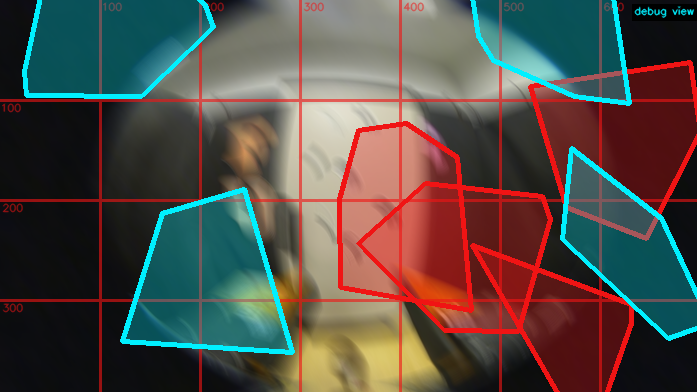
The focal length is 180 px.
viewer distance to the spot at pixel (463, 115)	90.4 centimeters
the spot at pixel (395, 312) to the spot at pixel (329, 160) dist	49.2 centimeters
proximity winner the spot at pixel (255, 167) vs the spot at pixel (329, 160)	the spot at pixel (329, 160)
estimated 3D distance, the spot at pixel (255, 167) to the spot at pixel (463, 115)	137.3 centimeters
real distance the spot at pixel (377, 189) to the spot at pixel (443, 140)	85.7 centimeters
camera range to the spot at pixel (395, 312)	40.6 centimeters
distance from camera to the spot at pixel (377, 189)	37.3 centimeters
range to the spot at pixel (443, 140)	93.3 centimeters
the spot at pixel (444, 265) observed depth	97.8 centimeters
